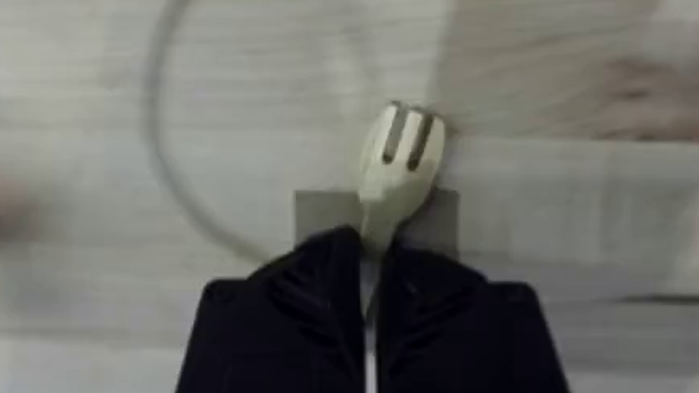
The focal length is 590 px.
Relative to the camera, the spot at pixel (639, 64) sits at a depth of 179 mm.
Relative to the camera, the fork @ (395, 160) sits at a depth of 192 mm.
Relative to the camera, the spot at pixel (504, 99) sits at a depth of 186 mm.
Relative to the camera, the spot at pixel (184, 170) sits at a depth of 206 mm.
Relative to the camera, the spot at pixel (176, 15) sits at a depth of 187 mm.
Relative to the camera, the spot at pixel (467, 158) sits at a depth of 195 mm.
